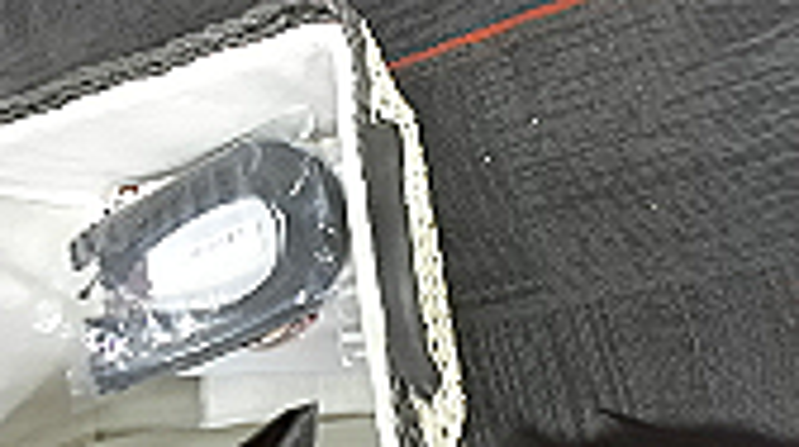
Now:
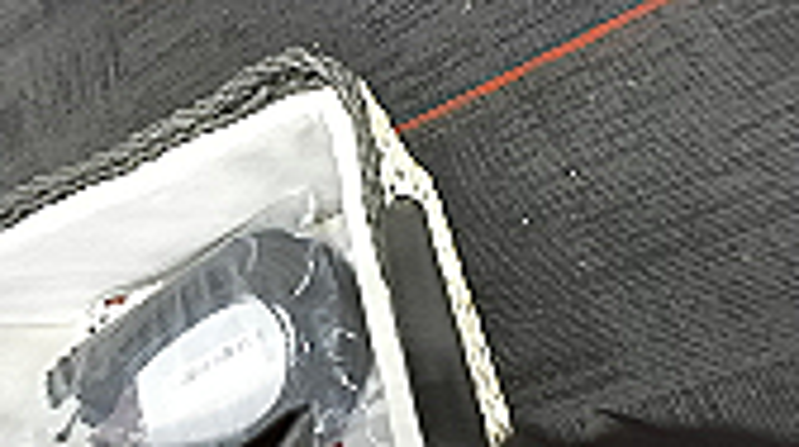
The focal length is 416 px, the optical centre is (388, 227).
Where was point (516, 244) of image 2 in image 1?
[477, 178]
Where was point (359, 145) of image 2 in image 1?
[353, 72]
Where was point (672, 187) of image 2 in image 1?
[610, 144]
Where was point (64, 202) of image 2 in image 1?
[105, 92]
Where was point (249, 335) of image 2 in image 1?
[249, 225]
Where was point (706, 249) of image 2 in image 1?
[625, 197]
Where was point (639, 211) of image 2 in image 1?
[580, 161]
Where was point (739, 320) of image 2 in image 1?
[636, 255]
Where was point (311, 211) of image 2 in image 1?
[309, 129]
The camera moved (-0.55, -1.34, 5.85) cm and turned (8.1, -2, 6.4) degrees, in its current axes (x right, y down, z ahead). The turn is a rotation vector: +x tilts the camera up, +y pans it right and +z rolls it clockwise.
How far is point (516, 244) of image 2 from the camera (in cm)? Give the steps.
Same point in image 1: (477, 178)
Lens distortion: small
Corrected for the turn = (477, 178) rotated by (-8.1, 2, -6.4) degrees = (489, 226)
Parallax in x = 489 − 516 = -27 px
Pixels from centre = 489 − 388 = 101 px
Depth = (focal length × move right − pixels from centre × move ahead) ÷ parallax = (416 × (-0.55) − 101 × 5.85) ÷ (-27) = (-228.8 − 590.85) ÷ (-27) = -819.65 ÷ (-27) = 30.4 cm
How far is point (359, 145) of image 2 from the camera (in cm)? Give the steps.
Same point in image 1: (353, 72)
Lens distortion: small
Corrected for the turn = (353, 72) rotated by (-8.1, 2, -6.4) degrees = (356, 140)
Parallax in y = 140 − 145 = -5 px, too small to triangulate
Depth by eye ≈ 16.7 cm
